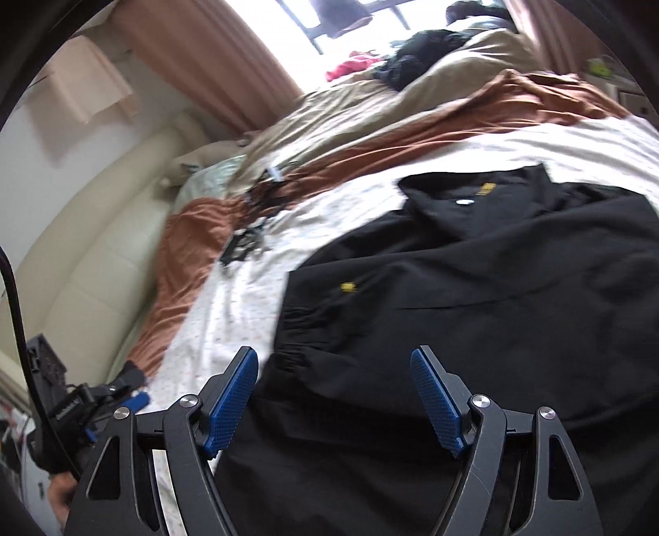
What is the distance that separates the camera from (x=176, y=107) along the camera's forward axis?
3.502 feet

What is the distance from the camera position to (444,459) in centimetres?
13.5

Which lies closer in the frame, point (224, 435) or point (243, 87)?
point (224, 435)

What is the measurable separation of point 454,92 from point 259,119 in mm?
1091

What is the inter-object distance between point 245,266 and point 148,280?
0.663 metres

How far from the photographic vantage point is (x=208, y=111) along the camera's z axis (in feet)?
3.664

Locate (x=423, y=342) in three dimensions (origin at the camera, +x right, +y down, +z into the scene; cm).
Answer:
(7.6, 4.8, 19.8)

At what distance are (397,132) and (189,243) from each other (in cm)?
73.4

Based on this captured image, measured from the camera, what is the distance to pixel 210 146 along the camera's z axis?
3.533 ft

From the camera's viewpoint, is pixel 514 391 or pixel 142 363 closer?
pixel 514 391

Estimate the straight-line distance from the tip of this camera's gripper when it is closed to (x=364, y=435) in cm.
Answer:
9.9

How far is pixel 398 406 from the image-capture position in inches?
6.62

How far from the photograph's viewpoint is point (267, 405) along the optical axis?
24.9 cm

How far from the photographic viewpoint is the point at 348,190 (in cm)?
51.9

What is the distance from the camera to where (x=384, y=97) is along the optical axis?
0.715 m

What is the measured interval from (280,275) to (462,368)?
35.9 cm

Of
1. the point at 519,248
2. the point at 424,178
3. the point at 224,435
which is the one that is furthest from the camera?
the point at 424,178

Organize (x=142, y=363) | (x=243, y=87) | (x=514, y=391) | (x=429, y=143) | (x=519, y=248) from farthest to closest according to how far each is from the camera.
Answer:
(x=243, y=87), (x=142, y=363), (x=429, y=143), (x=519, y=248), (x=514, y=391)

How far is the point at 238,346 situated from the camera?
0.383 metres

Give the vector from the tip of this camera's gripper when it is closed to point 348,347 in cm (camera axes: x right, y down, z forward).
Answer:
(1.5, 2.5, 11.5)

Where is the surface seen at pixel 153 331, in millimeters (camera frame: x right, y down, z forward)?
(-573, 151, 659)

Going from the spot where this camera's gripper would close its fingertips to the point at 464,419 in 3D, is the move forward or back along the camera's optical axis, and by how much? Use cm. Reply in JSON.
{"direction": "back", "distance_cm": 6.5}

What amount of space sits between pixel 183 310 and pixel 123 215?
698 mm

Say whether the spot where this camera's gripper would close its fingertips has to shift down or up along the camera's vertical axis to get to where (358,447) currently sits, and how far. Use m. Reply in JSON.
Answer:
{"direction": "down", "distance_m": 0.095}

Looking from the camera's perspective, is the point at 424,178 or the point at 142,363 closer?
the point at 424,178

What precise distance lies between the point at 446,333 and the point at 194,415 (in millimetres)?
191

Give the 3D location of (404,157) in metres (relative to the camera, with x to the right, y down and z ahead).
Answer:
(0.151, -0.265, 0.469)
